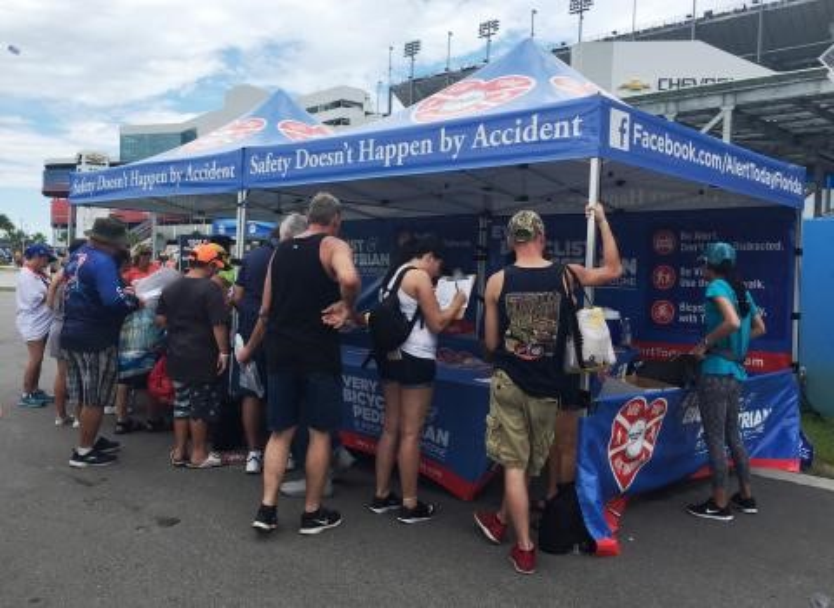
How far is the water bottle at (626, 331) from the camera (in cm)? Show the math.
Opposite edges: (626, 317), (626, 346)
True span ≈ 25.3 cm
Span in the image = 346 - 317 = 29 px
Focal length ≈ 750 px
Depth = focal length × true span / span in the image = 750 × 25.3 / 29 = 654.3 cm
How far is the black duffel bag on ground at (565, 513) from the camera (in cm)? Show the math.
Opposite edges: (565, 482), (565, 553)
True span ≈ 36.9 cm
Span in the image = 553 - 482 = 71 px
Depth = focal length × true span / span in the image = 750 × 36.9 / 71 = 389.8 cm
